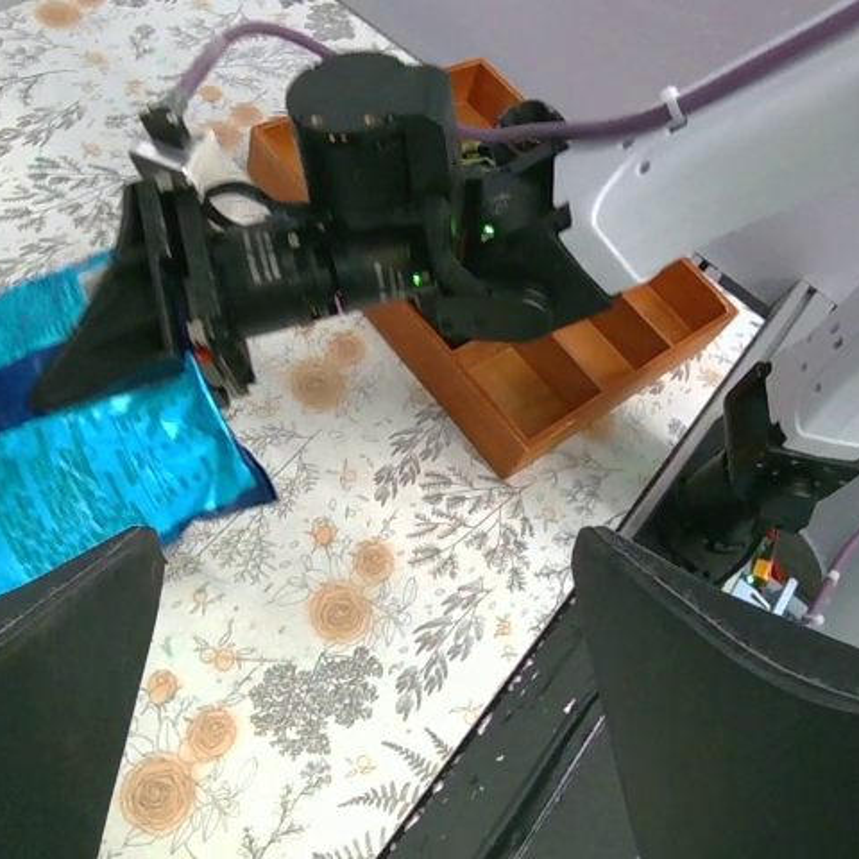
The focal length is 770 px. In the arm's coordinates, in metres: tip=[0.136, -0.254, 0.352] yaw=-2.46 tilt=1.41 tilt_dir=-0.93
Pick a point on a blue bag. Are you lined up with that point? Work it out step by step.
Blue bag: at (24, 484)
Where the gripper would land if lowered straight down: (238, 768)
Gap right in the picture: about -0.116 m
Gap up in the picture: about 0.101 m
Picture right, in the arm's axes = (cos(yaw), sin(yaw)) = (cos(-2.46), sin(-2.46)) = (-0.777, -0.630)
Picture up, in the arm's axes = (-sin(yaw), cos(yaw)) = (0.630, -0.777)
Move = gap right * picture right + gap up * picture up = -0.116 * (-0.777, -0.630) + 0.101 * (0.630, -0.777) = (0.154, -0.005) m
Target = tip + move = (0.136, -0.254) + (0.154, -0.005) = (0.290, -0.259) m
Length of the move = sqrt(0.154^2 + (-0.005)^2) = 0.154 m
Lined up (within 0.02 m)? 0.154 >= 0.02, so no
